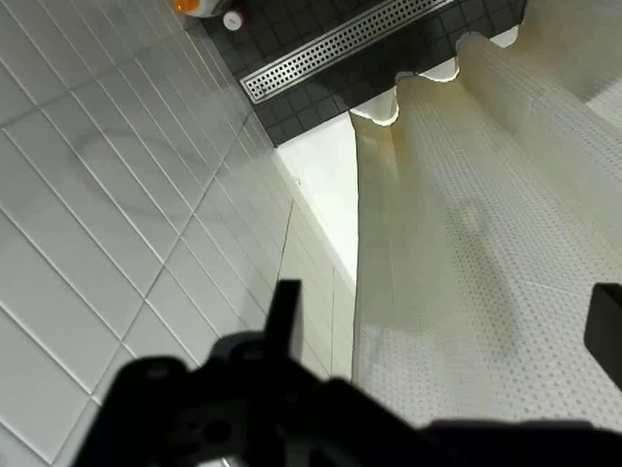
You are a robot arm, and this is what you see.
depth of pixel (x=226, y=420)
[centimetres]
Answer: About 11.3 centimetres from the camera.
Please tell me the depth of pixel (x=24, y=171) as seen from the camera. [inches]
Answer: It's roughly 21.7 inches from the lens.
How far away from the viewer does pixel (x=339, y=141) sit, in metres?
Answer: That's 1.326 metres.
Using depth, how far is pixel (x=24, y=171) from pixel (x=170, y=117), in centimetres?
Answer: That's roughly 36.9 centimetres.
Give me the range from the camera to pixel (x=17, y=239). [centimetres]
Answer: I'd estimate 50.3 centimetres.
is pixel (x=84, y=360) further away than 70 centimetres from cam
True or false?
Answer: False
